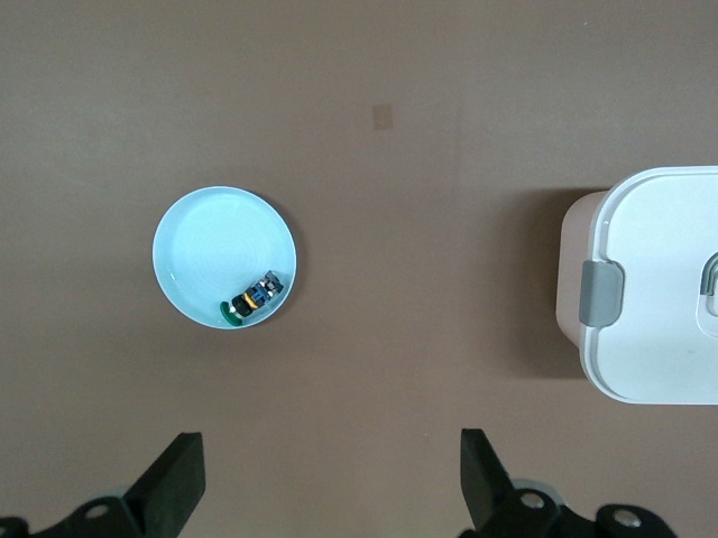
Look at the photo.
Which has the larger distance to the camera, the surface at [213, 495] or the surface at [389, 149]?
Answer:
the surface at [213, 495]
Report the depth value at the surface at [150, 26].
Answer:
~20.4 inches
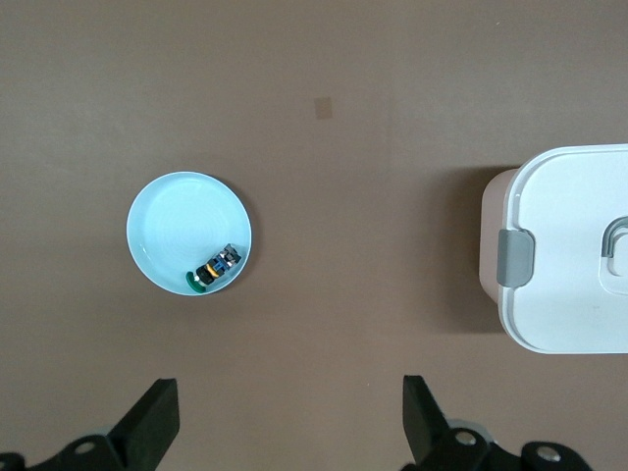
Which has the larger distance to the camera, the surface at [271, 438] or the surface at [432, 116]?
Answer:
the surface at [271, 438]
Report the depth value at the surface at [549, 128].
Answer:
~21.1 inches
